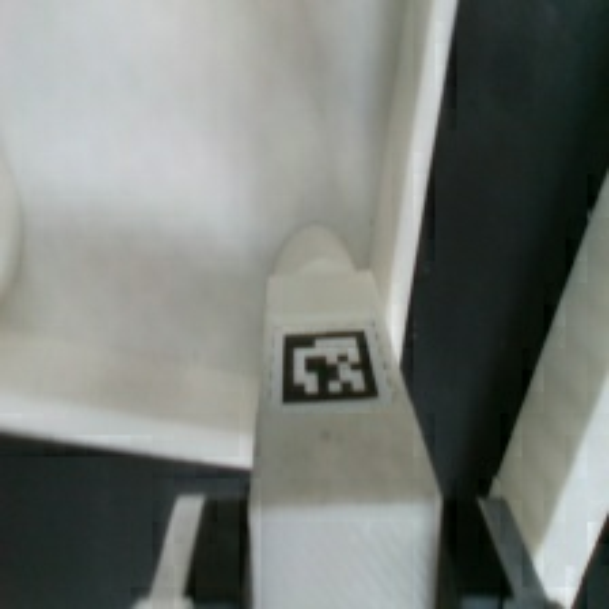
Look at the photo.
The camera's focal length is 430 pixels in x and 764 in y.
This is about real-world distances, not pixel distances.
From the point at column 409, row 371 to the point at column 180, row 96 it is 0.104 meters.
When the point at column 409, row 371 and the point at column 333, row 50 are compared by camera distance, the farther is the point at column 409, row 371.
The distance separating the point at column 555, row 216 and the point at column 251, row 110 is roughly 0.120 meters.
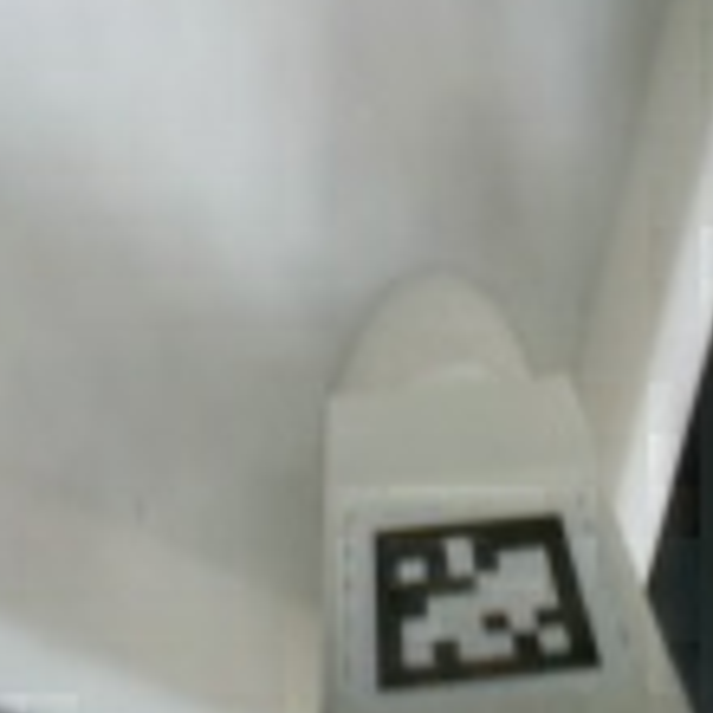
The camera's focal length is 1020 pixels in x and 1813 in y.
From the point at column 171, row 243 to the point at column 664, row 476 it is 0.073 meters.
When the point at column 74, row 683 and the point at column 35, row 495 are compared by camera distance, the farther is the point at column 35, row 495.
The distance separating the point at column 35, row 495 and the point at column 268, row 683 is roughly 0.040 meters.
